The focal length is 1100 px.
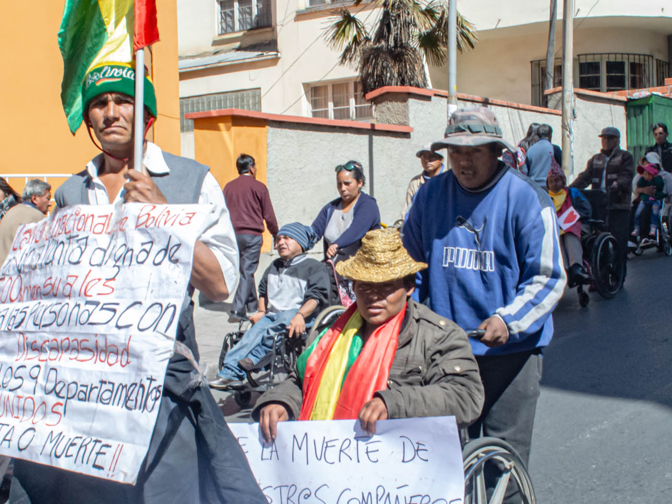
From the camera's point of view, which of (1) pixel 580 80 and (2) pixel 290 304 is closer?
(2) pixel 290 304

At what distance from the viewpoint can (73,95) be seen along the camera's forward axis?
3.74 m

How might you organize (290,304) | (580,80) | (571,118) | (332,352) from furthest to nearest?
(580,80) → (571,118) → (290,304) → (332,352)

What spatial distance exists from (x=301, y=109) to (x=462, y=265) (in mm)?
27698

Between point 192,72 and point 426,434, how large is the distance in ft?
102

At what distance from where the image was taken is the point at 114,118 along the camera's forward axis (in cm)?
348

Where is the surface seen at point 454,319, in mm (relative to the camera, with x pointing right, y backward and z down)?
(505, -4665, 287)

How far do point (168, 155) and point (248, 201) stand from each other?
839 centimetres

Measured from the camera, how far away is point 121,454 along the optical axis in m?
3.12

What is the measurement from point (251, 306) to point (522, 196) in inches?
251

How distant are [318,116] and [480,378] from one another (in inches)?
1065

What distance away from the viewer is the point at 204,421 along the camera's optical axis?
3.46m

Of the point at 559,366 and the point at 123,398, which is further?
the point at 559,366

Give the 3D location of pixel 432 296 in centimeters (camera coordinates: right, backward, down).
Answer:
(42, -473, 19)

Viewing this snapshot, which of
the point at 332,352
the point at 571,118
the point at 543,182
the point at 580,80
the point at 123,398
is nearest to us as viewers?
the point at 123,398

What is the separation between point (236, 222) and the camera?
39.0 feet

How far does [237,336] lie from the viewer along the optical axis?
29.6 ft

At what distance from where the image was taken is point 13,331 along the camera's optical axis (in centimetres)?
353

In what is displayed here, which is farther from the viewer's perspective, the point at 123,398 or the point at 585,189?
the point at 585,189

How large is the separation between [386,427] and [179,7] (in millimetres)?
34643

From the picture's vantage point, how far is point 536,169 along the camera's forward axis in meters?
11.0

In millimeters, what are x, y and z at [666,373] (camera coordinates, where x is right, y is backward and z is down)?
(2530, -8377, 931)

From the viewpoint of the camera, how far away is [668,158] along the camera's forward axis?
20.8m
